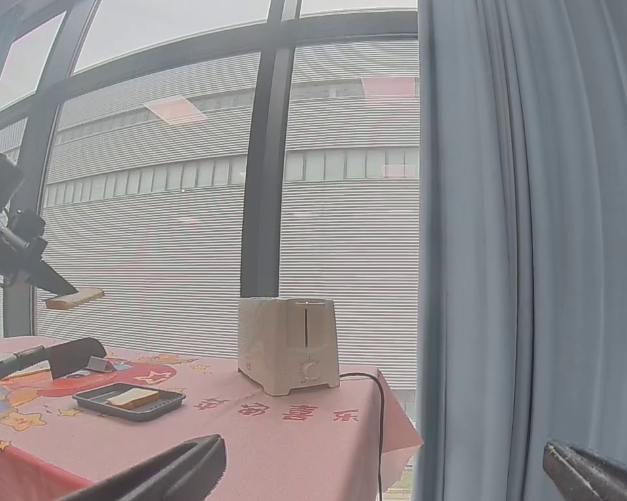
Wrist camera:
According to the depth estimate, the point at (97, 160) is 1577 mm from the camera.
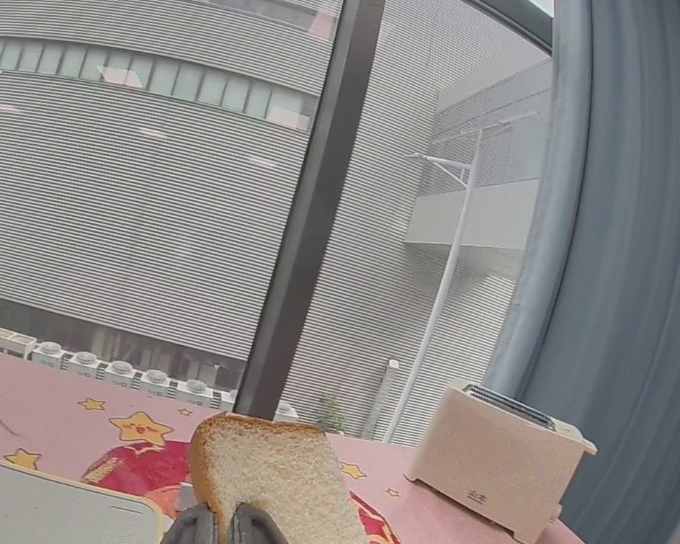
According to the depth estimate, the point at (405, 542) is 391 mm from the camera.
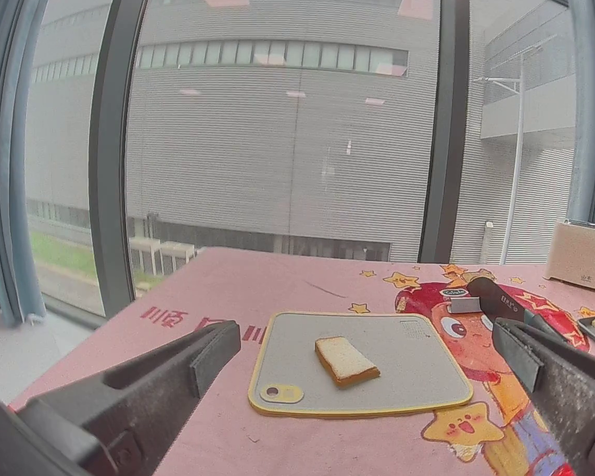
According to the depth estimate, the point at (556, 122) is 757 mm from the camera.
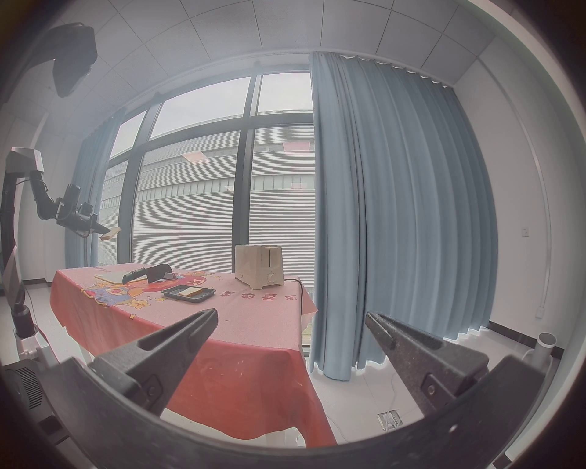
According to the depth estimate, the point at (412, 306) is 923 mm from the camera.
